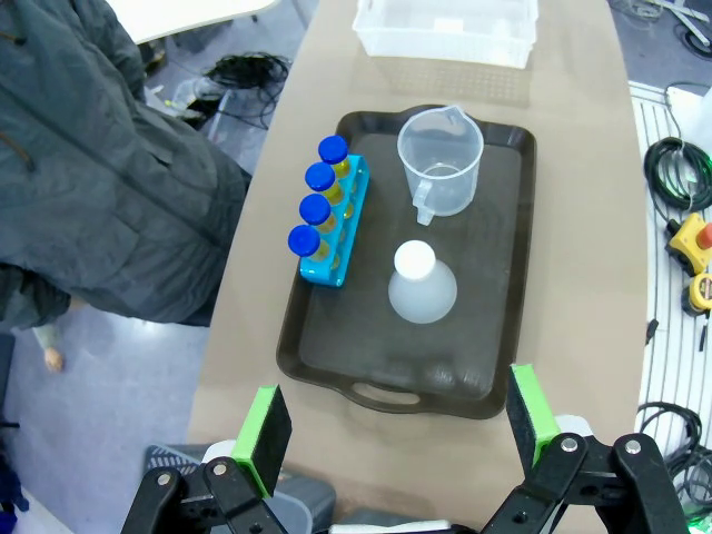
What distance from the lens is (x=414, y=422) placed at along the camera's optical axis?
18.46 inches

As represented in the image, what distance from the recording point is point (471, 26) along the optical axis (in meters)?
0.605

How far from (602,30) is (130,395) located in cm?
207.4

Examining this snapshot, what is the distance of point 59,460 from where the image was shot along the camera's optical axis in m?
1.592

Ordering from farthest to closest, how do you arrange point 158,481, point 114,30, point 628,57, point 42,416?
point 42,416 > point 628,57 > point 114,30 > point 158,481

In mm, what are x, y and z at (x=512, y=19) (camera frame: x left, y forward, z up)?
(-278, 595, 461)

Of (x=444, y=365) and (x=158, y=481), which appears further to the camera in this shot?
(x=444, y=365)

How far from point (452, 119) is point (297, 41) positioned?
5.987ft

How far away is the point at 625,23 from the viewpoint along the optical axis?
58.89 inches

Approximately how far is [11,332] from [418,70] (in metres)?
2.740

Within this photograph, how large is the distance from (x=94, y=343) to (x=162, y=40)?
193.4 cm

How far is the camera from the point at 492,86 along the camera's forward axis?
569 millimetres

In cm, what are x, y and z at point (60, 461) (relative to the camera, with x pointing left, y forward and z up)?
(161.5, 158.8, -101.5)

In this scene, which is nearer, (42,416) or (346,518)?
(346,518)

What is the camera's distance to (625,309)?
0.444 meters

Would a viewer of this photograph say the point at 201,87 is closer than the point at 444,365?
No

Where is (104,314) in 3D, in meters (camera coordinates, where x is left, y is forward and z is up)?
(1.268, 1.731, -0.202)

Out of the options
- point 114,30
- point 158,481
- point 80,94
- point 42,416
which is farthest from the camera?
point 42,416

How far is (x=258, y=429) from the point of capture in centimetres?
11.4

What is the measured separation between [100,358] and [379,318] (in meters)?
1.773

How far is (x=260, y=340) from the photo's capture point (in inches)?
21.22

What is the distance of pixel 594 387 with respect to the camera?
42.9cm

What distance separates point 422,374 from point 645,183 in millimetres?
549
